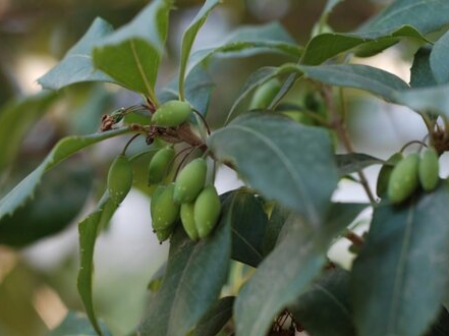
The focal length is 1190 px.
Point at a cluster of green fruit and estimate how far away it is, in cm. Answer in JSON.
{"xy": [182, 199], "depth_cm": 33.9}
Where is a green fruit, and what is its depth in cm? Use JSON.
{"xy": [403, 178], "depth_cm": 31.3}
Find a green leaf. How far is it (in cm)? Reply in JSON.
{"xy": [25, 192], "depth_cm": 33.4}
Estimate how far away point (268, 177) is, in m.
0.29
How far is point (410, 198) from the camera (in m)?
0.32
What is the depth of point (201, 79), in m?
0.43
